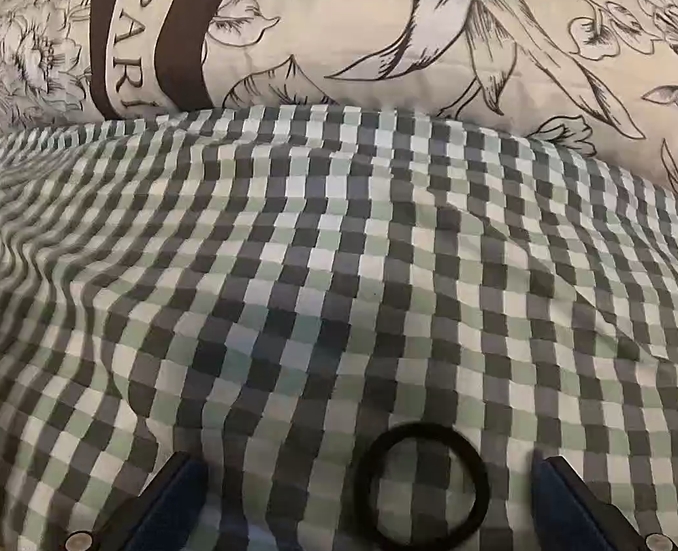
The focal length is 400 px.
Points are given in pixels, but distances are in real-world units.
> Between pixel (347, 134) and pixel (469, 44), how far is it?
8.4 centimeters
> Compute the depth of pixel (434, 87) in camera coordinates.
19.7 centimeters
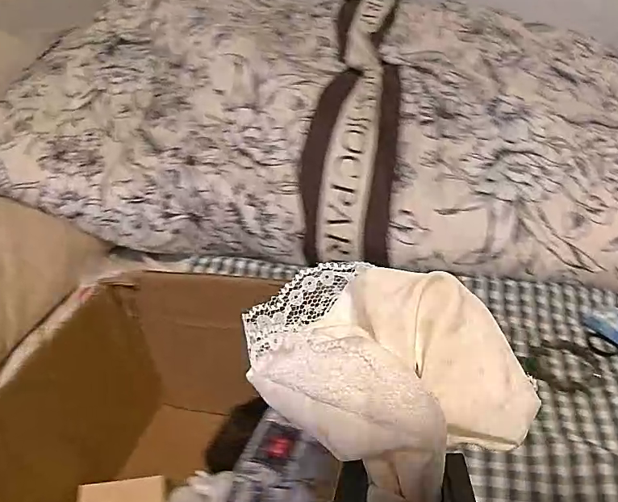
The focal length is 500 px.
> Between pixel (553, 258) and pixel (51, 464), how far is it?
55.3 centimeters
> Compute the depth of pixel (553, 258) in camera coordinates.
53.7 centimeters
